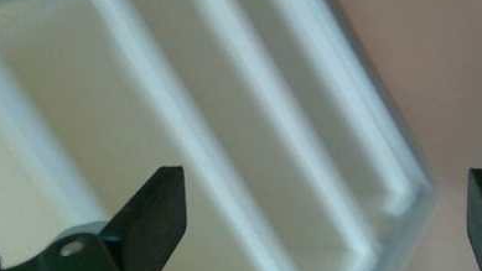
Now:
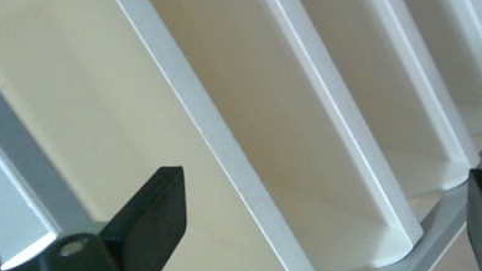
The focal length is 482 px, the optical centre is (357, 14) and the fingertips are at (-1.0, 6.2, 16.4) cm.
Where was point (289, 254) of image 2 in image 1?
out of view
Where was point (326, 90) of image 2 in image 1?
[226, 194]
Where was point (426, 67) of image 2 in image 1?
[323, 161]
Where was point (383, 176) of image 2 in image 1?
out of view
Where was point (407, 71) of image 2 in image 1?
[304, 167]
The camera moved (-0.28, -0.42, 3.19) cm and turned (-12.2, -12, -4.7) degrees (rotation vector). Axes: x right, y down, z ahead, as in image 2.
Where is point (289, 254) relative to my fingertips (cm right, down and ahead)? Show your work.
Match in image 1: out of view, so can't triangulate
Estimated depth ≈ 23.8 cm
Right of the camera ≈ -3.4 cm
Down from the camera ≈ 12.0 cm
From the fingertips = (right, down, depth) − fingertips = (-3.4, 12.0, 23.8) − (-1.0, 6.2, 16.4) = (-2.4, 5.8, 7.4) cm
Would the fingertips close on that exact spot? no
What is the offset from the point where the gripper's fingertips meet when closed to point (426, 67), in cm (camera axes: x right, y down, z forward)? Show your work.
Match in image 1: (323, 161)
Lens distortion: small, but the shift is too small to rely on once the turn is undone
Estimated depth ≈ 31.4 cm
Right of the camera = (x − centre x) × depth / focal length = (426 − 357) × 31.4 / 482 = 4.5 cm
Down from the camera = (y − centre y) × depth / focal length = (67 − 14) × 31.4 / 482 = 3.5 cm
From the fingertips = (right, down, depth) − fingertips = (4.5, 3.5, 31.4) − (-1.0, 6.2, 16.4) = (5.5, -2.7, 15.0) cm
Would the fingertips close on that exact spot? no
